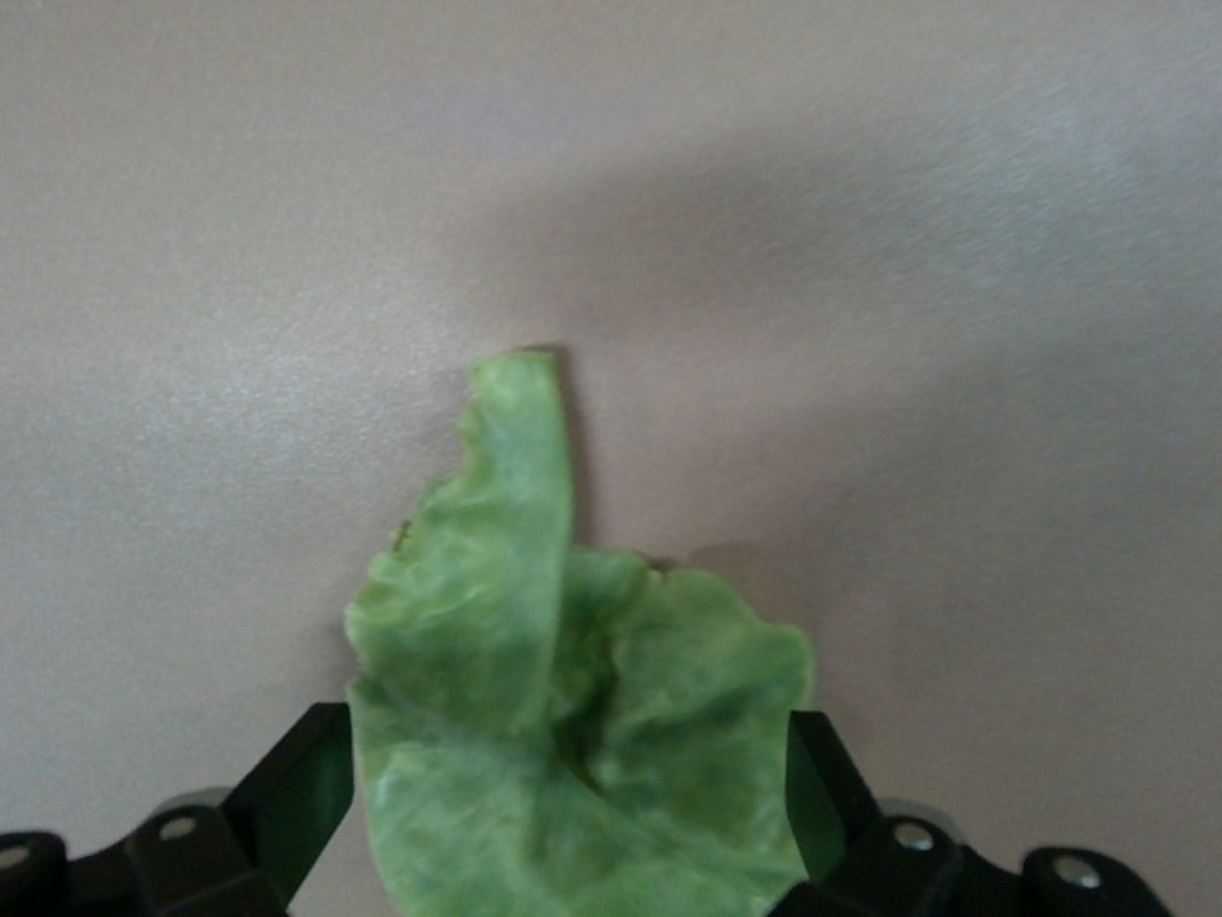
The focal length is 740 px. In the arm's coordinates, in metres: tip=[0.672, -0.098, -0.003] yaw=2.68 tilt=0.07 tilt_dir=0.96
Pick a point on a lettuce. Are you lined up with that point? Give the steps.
Lettuce: at (571, 707)
Where the gripper would land: (570, 746)
Error right in the image ≈ 0.001 m
Error up in the image ≈ 0.012 m
Image right, in the arm's axes = (cos(yaw), sin(yaw)) = (cos(2.68), sin(2.68)) = (-0.895, 0.445)
Image up, in the arm's axes = (-sin(yaw), cos(yaw)) = (-0.445, -0.895)
Move = error right × image right + error up × image up = 0.001 × (-0.895, 0.445) + 0.012 × (-0.445, -0.895) = (-0.006, -0.010) m
Goal = tip + move = (0.672, -0.098) + (-0.006, -0.010) = (0.666, -0.108) m
Length of the move = √((-0.006)² + (-0.010)²) = 0.012 m
Lined up (within 0.02 m)? 0.012 < 0.02, so yes
